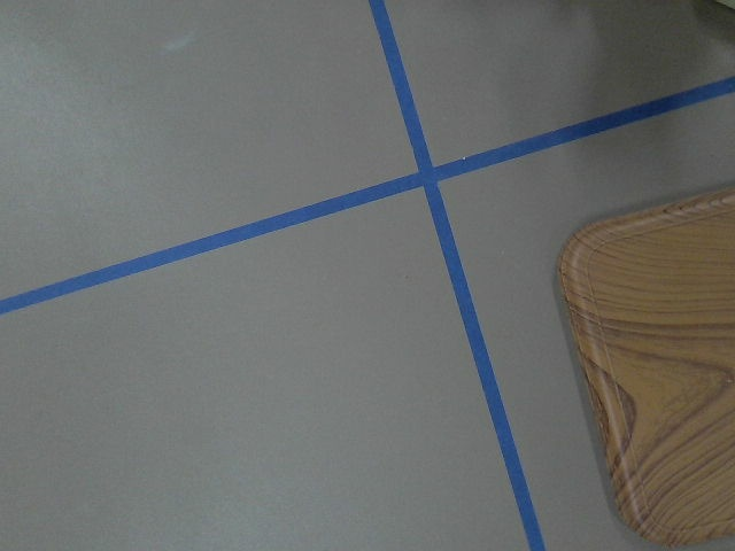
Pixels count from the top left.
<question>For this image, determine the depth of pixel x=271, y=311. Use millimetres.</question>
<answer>Somewhere near 373 millimetres.</answer>
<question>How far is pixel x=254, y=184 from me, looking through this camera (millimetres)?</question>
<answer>372 millimetres from the camera.</answer>
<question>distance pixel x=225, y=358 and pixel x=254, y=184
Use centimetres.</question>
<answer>Looks like 12.4 centimetres.</answer>
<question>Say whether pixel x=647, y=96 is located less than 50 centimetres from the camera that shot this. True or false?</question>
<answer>true</answer>
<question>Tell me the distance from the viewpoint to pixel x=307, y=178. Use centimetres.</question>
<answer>It's about 37.0 centimetres away.</answer>
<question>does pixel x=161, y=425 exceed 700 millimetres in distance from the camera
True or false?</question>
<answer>false</answer>
